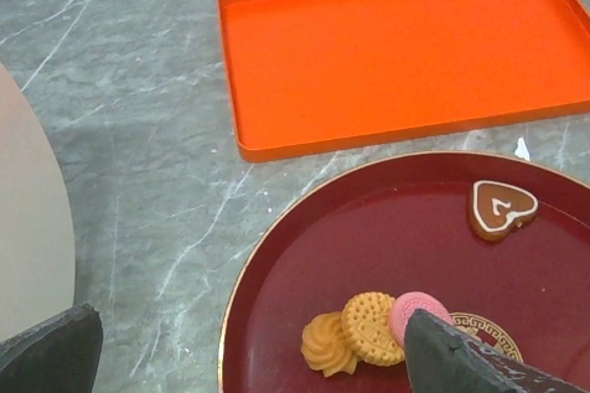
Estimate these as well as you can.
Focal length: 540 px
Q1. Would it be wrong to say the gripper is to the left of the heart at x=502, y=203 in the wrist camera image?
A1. No.

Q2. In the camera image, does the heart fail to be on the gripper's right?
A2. No.

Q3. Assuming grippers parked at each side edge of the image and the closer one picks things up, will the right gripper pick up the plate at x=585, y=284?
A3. Yes.

